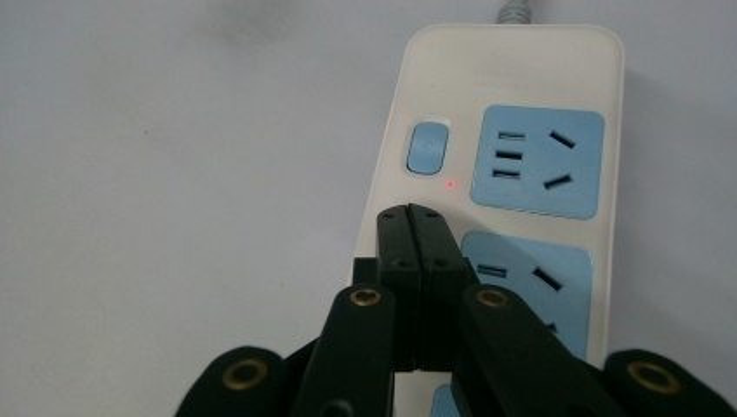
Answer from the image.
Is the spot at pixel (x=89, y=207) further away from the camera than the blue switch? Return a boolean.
True
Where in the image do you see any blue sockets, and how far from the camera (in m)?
(x=536, y=160), 0.11 m
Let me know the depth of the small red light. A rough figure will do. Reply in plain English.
The image puts the small red light at a depth of 0.11 m.
